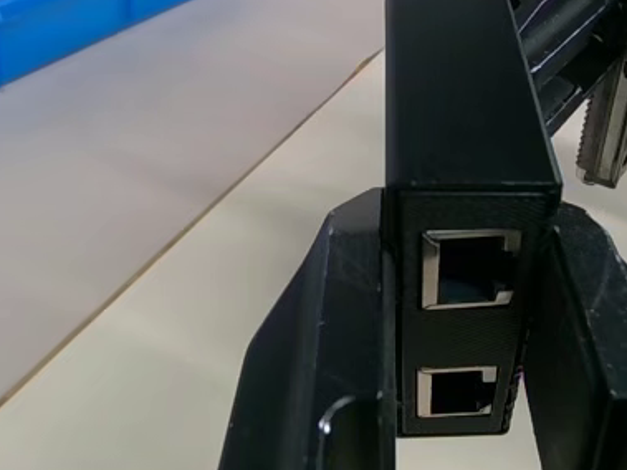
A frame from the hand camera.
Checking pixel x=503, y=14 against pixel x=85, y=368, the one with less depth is pixel x=503, y=14.
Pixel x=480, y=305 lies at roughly 8.2 centimetres from the camera.
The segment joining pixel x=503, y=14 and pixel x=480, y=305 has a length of 4.8 centimetres.
